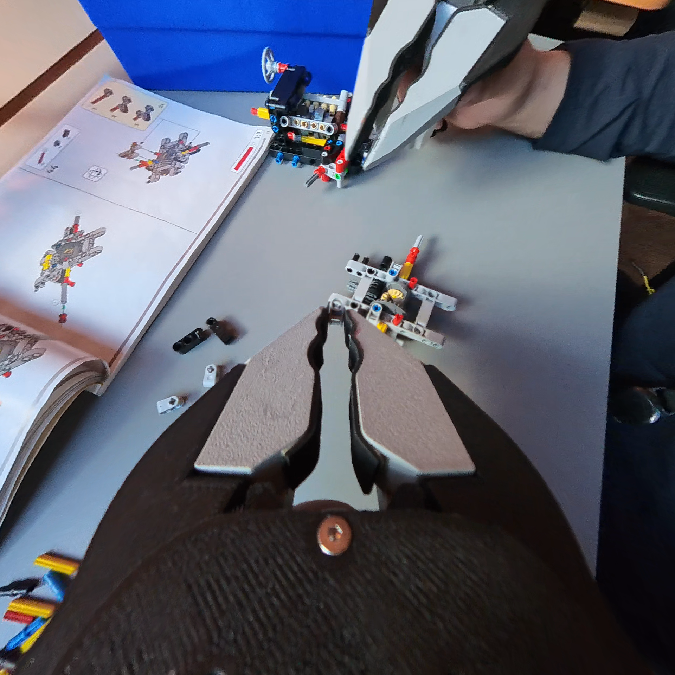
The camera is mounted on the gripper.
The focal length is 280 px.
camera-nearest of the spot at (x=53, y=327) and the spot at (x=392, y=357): the spot at (x=392, y=357)
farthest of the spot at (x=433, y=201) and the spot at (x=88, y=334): the spot at (x=433, y=201)
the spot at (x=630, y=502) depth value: 0.221 m
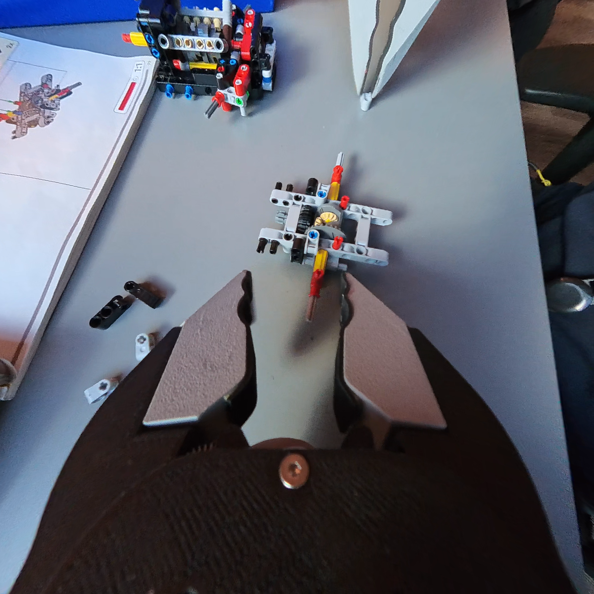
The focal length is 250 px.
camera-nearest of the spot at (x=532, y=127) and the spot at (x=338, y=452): the spot at (x=338, y=452)
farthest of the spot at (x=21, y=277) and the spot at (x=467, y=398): the spot at (x=21, y=277)
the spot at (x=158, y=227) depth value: 0.179 m
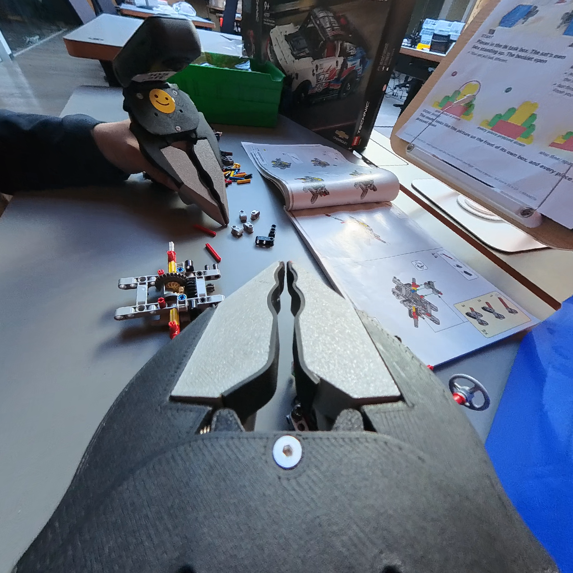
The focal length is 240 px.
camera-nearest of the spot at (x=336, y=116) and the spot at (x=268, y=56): the spot at (x=336, y=116)
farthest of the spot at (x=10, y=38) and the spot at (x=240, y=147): the spot at (x=10, y=38)
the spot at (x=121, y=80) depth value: 0.252 m
